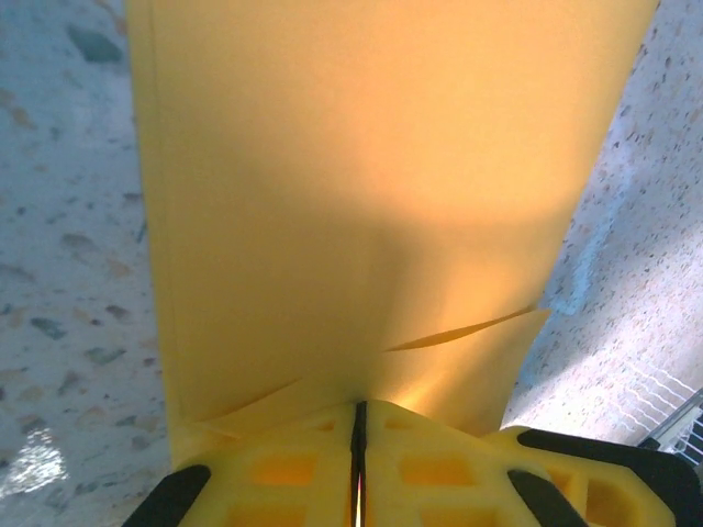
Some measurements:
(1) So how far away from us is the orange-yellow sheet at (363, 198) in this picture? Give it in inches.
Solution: Roughly 2.7 in.
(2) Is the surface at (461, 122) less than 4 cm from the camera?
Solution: No
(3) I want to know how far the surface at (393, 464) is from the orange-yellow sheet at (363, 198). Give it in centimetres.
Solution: It's about 4.1 cm.
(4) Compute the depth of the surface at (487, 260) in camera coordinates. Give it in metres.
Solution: I'd estimate 0.096 m.
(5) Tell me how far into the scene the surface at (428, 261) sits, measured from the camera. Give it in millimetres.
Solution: The surface at (428, 261) sits about 84 mm away.
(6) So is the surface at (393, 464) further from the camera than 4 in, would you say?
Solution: No
